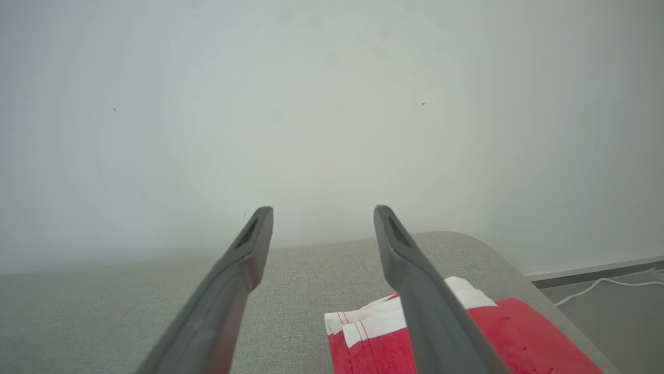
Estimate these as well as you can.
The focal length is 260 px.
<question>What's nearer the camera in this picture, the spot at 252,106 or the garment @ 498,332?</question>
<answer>The garment @ 498,332 is closest.</answer>
